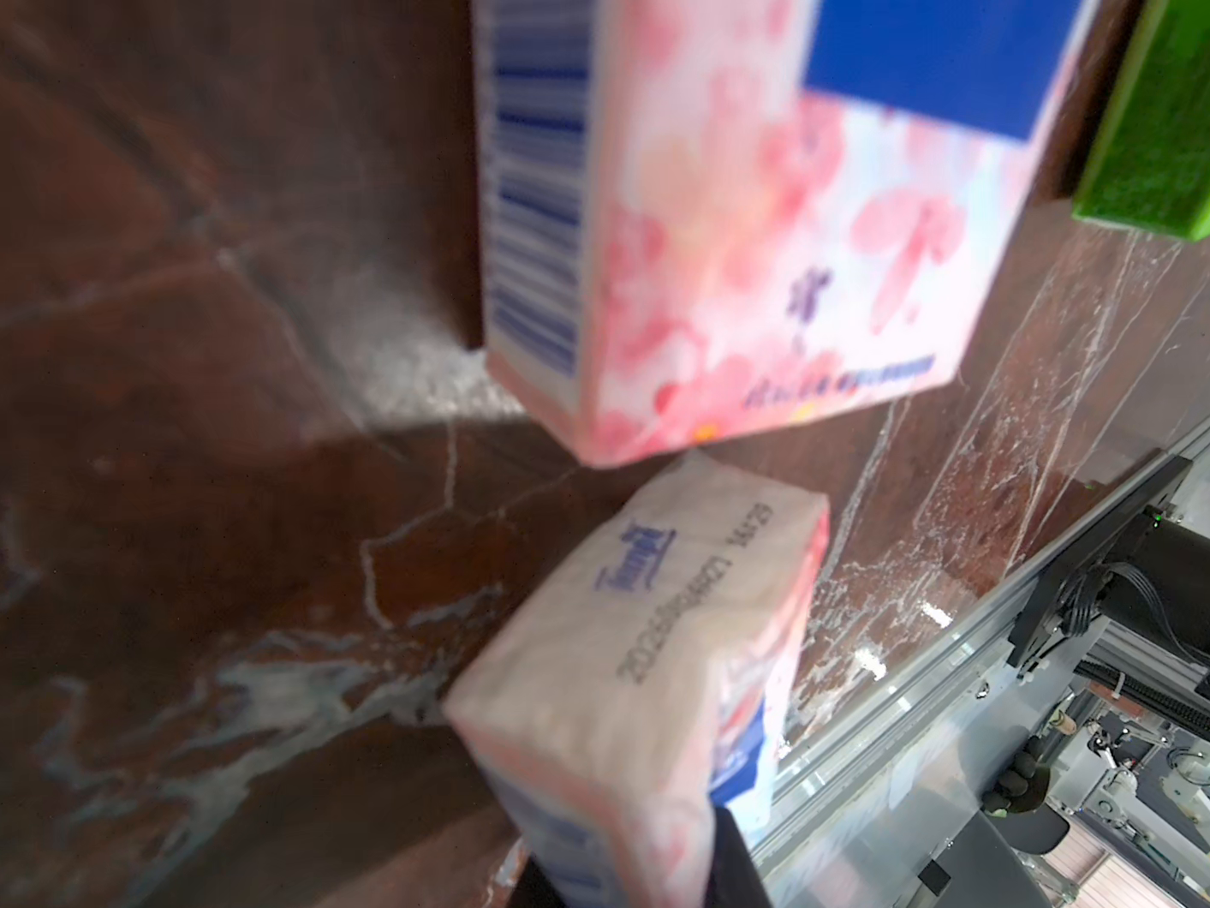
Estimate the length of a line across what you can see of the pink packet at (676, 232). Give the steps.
Actual span: about 5.2 cm
Edges: (483, 232), (1010, 232)
Span in pixels = 1010 - 483 = 527 px
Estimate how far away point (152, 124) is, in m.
0.040
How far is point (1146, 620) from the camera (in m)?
0.337
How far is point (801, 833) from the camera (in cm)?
23.0
